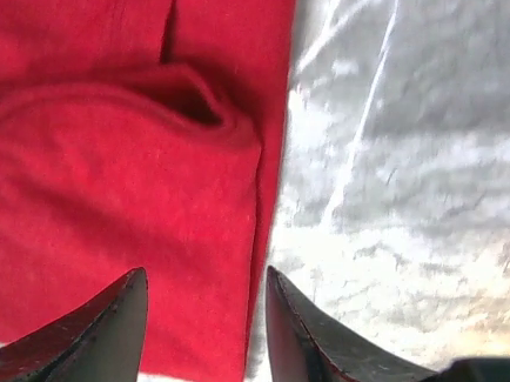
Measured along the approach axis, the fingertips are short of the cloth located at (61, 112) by 7.5 centimeters.
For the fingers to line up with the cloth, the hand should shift 6.1 centimeters left.
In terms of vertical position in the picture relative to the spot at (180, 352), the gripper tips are further up.
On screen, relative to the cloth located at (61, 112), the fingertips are lower.
